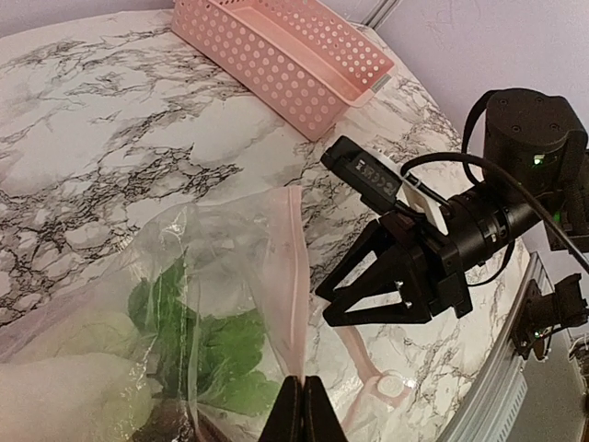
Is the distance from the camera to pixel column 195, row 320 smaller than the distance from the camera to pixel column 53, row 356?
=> no
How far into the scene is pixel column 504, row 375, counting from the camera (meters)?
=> I'd say 0.381 meters.
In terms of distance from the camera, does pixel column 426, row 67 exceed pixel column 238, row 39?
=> yes
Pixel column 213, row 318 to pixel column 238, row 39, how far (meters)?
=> 0.303 meters
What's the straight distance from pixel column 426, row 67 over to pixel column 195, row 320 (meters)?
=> About 0.742 meters, straight-line.
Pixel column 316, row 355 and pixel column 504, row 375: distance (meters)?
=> 0.351 meters or so.
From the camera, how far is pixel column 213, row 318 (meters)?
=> Depth: 0.244 meters.
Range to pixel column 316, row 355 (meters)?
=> Roughly 0.267 meters.
